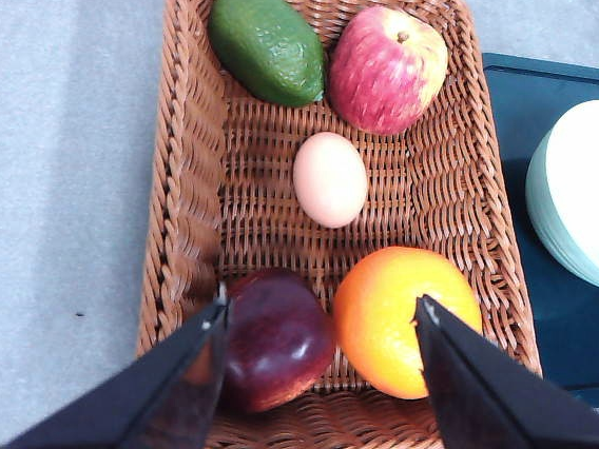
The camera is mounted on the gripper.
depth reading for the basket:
28.9 centimetres.
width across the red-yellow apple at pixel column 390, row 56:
6.6 centimetres.
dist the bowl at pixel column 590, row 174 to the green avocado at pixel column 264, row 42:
26.3 centimetres.
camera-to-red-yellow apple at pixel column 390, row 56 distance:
27.4 centimetres.
